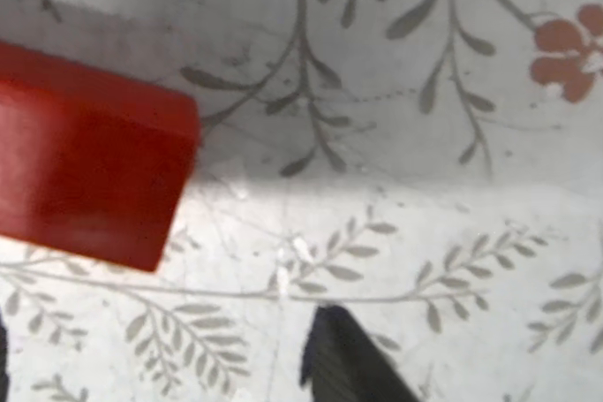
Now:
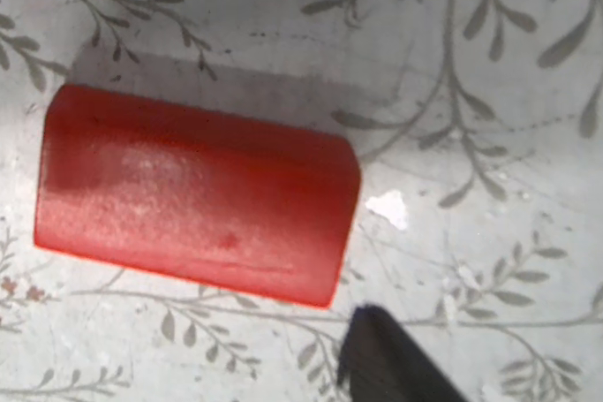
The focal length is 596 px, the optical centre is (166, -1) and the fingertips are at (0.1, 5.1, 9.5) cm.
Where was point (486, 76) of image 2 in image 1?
[336, 43]
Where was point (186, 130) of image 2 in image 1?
[23, 74]
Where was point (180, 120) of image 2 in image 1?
[17, 63]
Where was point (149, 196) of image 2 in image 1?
out of view
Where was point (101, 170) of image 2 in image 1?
out of view
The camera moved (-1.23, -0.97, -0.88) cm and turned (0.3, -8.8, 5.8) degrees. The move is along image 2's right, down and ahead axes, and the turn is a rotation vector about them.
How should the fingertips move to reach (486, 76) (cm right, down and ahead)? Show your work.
Match in image 1: (336, 43)
Lens distortion: small
With the camera's turn undone = (336, 43) rotated by (-0.3, 8.8, -5.8) degrees = (444, 26)
Parallax in y = 26 − 76 = -50 px
Pixels from centre = 26 − (-1) = 27 px
Depth = (focal length × move down − pixels from centre × move ahead) / parallax = (596 × (-0.97) − 27 × (-0.88)) / (-50) = (-578.12 − (-23.76)) / (-50) = -554.36 / (-50) = 11.1 cm
Right of the camera = (x − centre x) × depth / focal length = (486 − 166) × 11.1 / 596 = 6.0 cm
Down from the camera = (y − centre y) × depth / focal length = (76 − (-1)) × 11.1 / 596 = 1.4 cm
From the fingertips = (right, down, depth) − fingertips = (6.0, 1.4, 11.1) − (0.1, 5.1, 9.5) = (5.9, -3.7, 1.6) cm
Between the fingers? no
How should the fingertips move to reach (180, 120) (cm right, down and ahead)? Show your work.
Match in image 1: (17, 63)
Lens distortion: small
With the camera's turn undone = (17, 63) rotated by (-0.3, 8.8, -5.8) degrees = (118, 74)
Parallax in x = 118 − 180 = -62 px
Pixels from centre = 118 − 166 = -48 px
Depth = (focal length × move right − pixels from centre × move ahead) / parallax = (596 × (-1.23) − (-48) × (-0.88)) / (-62) = (-733.08 − 42.24) / (-62) = -775.32 / (-62) = 12.5 cm
Right of the camera = (x − centre x) × depth / focal length = (180 − 166) × 12.5 / 596 = 0.3 cm
Down from the camera = (y − centre y) × depth / focal length = (120 − (-1)) × 12.5 / 596 = 2.5 cm
From the fingertips = (right, down, depth) − fingertips = (0.3, 2.5, 12.5) − (0.1, 5.1, 9.5) = (0.2, -2.6, 3.0) cm
Between the fingers? no
